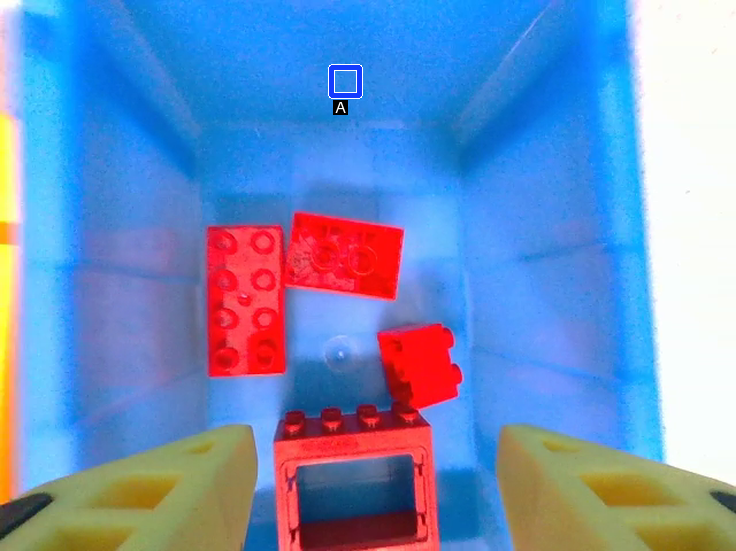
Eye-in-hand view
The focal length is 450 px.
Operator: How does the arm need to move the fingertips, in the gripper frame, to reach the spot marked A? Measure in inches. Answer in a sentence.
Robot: The TCP reaches the spot marked A after a tool-frame translation of 0.4 inches to the left, 2.5 inches up and 4.9 inches forward.
